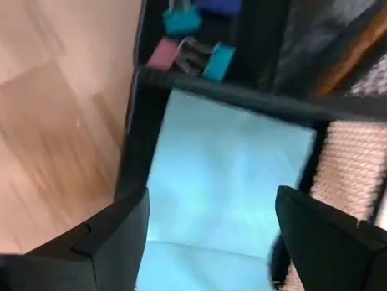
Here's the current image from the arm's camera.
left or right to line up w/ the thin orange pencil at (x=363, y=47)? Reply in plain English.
Right, no doubt.
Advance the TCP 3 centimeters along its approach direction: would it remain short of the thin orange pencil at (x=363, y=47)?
Yes.
